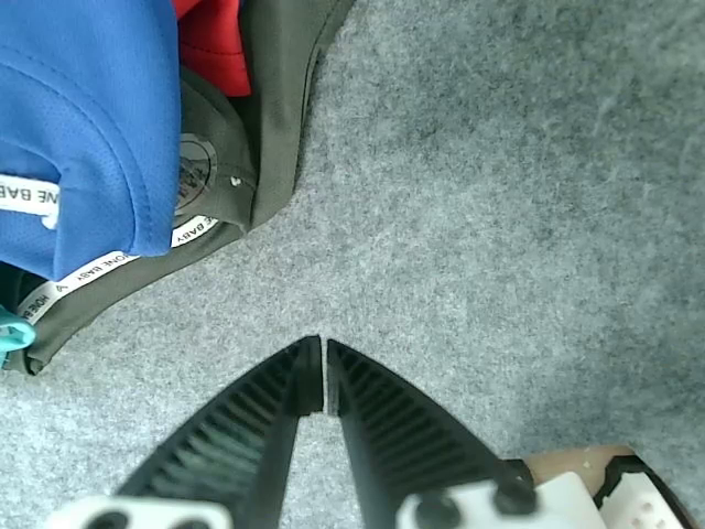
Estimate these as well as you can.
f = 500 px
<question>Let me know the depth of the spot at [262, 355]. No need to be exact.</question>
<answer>9 in</answer>
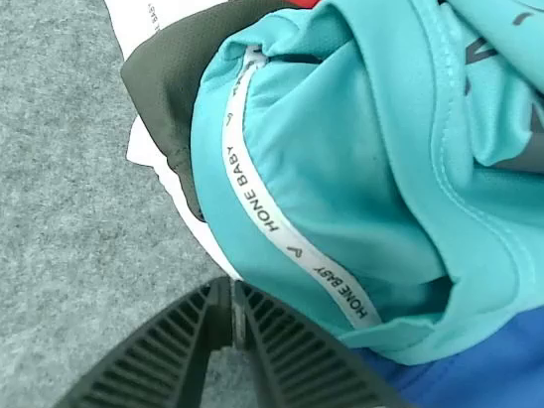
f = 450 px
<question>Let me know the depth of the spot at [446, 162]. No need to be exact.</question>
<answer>4 in</answer>
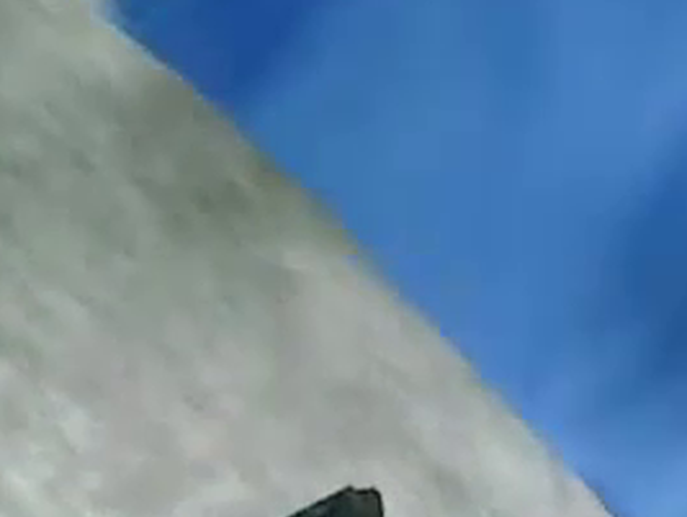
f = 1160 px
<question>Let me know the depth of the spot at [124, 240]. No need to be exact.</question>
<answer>7 in</answer>
